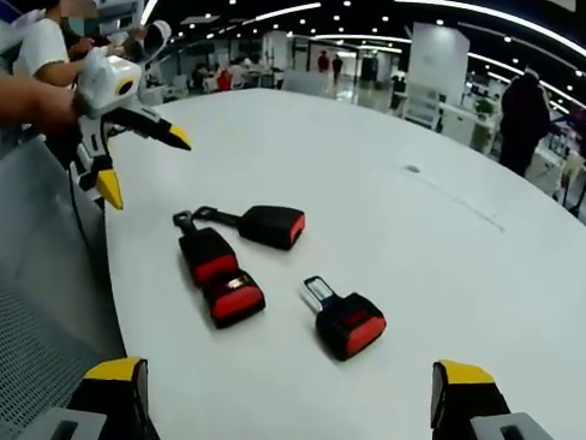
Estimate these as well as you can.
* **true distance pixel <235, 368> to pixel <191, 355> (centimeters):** 4
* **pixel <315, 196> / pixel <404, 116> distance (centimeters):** 325
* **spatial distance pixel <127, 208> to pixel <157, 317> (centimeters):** 25
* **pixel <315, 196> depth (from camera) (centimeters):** 41
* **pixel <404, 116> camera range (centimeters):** 298
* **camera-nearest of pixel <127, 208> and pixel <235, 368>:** pixel <235, 368>
